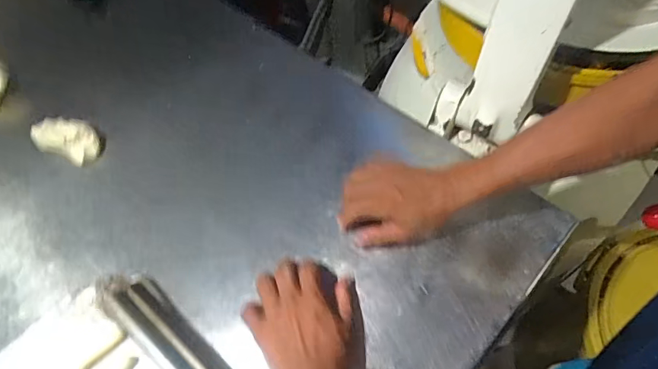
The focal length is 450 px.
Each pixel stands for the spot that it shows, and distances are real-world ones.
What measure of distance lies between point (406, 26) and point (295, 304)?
1.331 m

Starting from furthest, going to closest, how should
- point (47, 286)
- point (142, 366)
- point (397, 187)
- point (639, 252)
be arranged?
point (639, 252) > point (47, 286) > point (397, 187) > point (142, 366)

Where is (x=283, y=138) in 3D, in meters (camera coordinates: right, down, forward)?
(-0.061, -0.062, 0.630)

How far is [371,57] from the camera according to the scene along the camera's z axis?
5.264ft

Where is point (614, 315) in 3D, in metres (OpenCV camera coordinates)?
(0.480, 0.220, 0.707)

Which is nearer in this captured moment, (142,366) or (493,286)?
(142,366)

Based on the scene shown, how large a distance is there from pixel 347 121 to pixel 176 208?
26.2cm

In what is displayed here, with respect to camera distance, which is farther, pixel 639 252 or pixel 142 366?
pixel 639 252

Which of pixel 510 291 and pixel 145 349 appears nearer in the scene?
pixel 145 349

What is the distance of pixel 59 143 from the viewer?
0.613 meters

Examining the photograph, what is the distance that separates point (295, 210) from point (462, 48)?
32.2 centimetres

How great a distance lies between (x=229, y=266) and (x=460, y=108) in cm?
35.7

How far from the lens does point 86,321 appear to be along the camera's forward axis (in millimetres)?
433

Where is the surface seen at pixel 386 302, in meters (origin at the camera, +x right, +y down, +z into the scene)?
(0.067, 0.135, 0.496)

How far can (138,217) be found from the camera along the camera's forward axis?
23.12 inches

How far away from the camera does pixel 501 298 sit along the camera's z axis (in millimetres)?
491

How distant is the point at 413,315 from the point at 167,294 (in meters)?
0.286

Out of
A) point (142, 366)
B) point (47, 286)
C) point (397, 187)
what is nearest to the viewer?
point (142, 366)

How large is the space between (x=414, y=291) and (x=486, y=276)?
89 millimetres

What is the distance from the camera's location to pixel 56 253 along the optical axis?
567 mm

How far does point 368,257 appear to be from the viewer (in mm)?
520

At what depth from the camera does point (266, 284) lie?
0.468 metres

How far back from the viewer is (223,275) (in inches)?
20.74
